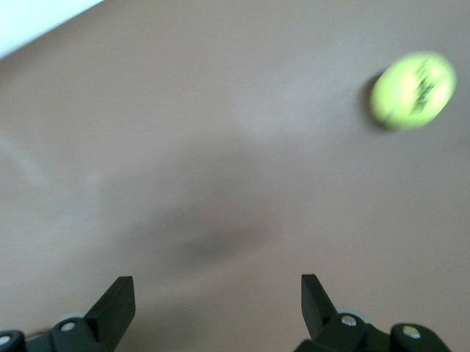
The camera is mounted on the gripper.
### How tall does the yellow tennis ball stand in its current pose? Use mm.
56

